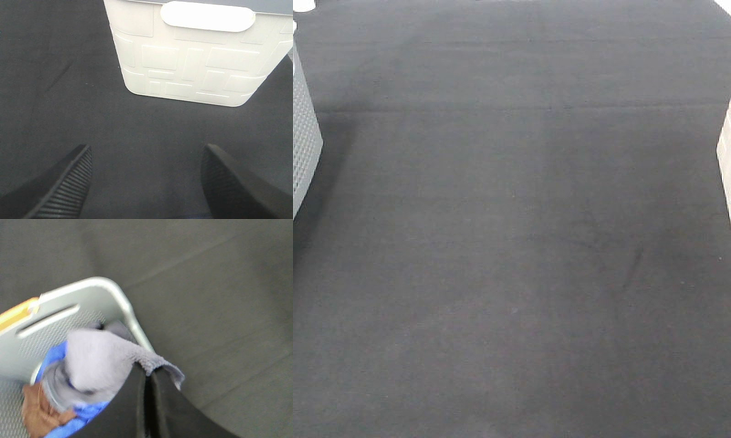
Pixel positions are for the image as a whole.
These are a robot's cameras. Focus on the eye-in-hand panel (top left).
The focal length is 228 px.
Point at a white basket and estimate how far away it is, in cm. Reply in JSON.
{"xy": [196, 68], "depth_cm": 30.4}
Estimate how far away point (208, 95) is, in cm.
35.8
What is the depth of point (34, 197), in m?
0.071
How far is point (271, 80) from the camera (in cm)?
40.8
